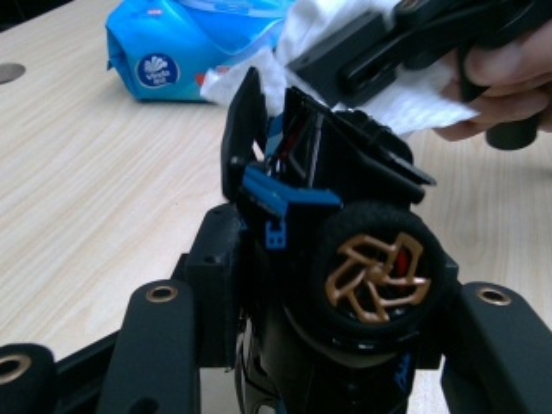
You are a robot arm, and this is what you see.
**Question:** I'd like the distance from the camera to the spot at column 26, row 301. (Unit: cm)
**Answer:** 19.7 cm.

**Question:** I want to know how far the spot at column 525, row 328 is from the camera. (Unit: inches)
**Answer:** 2.4 in.

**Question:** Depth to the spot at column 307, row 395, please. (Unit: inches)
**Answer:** 2.9 in.

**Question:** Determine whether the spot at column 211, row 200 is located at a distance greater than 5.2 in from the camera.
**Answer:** Yes.

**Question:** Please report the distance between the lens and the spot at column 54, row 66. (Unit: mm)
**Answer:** 382 mm.

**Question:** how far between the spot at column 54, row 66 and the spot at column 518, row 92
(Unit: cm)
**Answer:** 41.1 cm.

